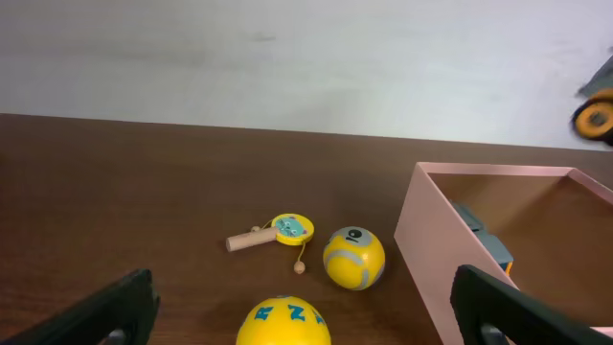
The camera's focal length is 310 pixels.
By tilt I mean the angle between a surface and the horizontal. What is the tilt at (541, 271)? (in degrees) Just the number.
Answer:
0
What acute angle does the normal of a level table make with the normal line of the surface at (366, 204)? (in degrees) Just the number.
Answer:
0
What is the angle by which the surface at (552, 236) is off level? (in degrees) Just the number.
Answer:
87
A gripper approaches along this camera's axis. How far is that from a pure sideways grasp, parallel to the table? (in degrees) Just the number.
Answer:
31
